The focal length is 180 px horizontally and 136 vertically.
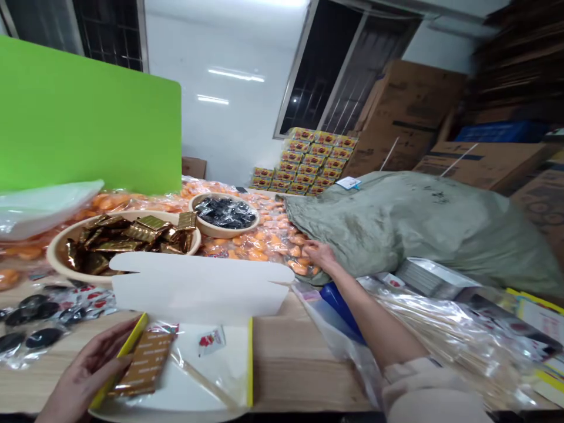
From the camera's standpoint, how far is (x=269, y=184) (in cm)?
195.3

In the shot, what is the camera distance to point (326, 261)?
0.45m

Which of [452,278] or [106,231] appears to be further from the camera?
[452,278]

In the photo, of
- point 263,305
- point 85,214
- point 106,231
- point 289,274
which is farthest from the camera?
point 85,214

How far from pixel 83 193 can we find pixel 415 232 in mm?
969

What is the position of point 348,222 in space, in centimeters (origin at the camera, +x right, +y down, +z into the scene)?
(23.3, 5.3, 70.9)

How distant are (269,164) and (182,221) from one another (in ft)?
5.00

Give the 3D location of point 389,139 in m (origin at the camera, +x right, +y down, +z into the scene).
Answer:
(1.004, -0.912, 1.928)

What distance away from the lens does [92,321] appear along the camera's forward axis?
0.947ft

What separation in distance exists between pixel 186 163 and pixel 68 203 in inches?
66.54

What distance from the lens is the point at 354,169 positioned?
2.07 meters

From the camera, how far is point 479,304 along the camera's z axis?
587mm

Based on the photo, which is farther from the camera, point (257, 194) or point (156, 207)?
point (257, 194)

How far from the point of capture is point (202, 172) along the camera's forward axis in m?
1.96

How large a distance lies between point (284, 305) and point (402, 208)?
0.52 m

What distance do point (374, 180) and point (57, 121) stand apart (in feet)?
4.57

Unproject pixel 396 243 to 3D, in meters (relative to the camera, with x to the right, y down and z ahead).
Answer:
(0.321, 0.121, 0.582)

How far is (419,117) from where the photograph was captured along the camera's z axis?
191.8 centimetres

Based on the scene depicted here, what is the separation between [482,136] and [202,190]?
2549 millimetres

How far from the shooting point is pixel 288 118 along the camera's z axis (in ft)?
7.02

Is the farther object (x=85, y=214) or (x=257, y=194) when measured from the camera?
(x=257, y=194)

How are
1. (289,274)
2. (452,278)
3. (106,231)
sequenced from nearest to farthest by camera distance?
1. (289,274)
2. (106,231)
3. (452,278)

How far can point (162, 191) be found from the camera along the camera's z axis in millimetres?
737
